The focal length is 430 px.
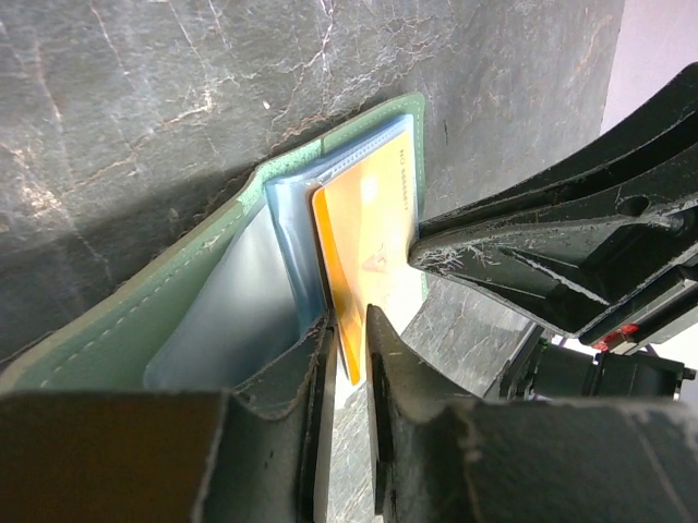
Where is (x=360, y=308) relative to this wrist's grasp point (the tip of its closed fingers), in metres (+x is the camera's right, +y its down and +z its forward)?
(0.004, -0.003, 0.006)

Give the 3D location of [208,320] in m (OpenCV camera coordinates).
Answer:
(-0.038, 0.015, 0.111)

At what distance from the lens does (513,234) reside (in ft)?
0.527

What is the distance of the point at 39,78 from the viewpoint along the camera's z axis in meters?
0.075

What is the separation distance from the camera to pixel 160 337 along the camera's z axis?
0.101 m

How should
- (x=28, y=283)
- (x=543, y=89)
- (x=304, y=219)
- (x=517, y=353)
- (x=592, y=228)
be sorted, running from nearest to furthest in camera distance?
(x=28, y=283) → (x=304, y=219) → (x=592, y=228) → (x=543, y=89) → (x=517, y=353)

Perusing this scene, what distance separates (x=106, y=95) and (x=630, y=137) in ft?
0.546

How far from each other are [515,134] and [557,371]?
291 mm

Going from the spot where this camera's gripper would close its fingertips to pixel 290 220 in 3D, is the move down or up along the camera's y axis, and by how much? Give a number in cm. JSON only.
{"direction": "up", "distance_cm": 3.2}

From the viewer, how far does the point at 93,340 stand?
3.48 inches

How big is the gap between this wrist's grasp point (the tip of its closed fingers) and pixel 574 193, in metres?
0.098

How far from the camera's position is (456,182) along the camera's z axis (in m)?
0.231

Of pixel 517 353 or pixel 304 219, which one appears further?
pixel 517 353

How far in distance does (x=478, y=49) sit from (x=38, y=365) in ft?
0.740

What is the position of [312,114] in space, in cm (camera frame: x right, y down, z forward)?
(-1.3, -4.6, 13.1)

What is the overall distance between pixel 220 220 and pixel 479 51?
17.9cm

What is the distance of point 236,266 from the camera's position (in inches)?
4.49

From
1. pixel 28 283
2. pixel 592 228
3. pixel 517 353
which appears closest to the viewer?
pixel 28 283

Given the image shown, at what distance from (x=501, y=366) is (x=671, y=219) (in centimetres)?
29.9

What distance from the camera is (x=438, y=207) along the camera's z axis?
21.9 centimetres

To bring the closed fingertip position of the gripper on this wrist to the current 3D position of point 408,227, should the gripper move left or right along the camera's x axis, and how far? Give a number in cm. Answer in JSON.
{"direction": "right", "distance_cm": 2.3}

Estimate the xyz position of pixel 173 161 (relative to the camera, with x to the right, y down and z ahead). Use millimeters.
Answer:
(-42, -23, 98)

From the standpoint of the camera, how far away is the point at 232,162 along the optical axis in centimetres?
11.2

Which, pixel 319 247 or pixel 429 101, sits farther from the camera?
pixel 429 101

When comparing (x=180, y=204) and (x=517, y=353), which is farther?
(x=517, y=353)

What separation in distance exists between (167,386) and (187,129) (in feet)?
0.206

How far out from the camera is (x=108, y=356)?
9.2 centimetres
